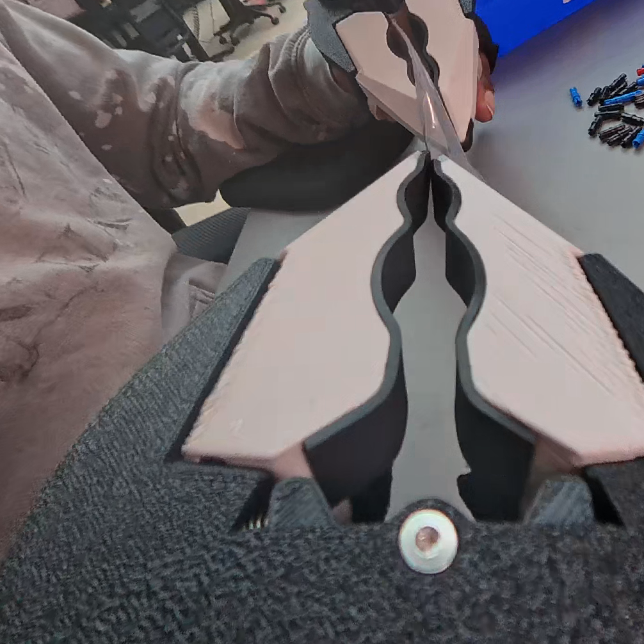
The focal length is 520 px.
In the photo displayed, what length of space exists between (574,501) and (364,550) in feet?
0.078

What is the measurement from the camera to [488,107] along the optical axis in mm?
238

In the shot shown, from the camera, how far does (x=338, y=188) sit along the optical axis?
1.205 feet

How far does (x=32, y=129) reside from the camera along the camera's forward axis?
345mm

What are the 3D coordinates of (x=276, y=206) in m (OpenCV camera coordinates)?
(-0.031, -0.094, 0.408)

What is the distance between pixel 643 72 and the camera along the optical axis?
0.283 m

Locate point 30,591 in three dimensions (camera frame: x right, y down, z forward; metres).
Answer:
(-0.027, 0.025, 0.066)

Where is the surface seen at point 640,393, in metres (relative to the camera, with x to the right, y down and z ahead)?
(0.044, 0.010, 0.067)

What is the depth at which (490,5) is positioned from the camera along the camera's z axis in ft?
1.210

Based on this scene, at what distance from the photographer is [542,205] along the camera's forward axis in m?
0.263

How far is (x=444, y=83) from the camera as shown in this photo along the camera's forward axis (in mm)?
198

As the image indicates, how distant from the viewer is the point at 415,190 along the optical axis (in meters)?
0.114

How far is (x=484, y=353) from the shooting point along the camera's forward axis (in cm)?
7.6
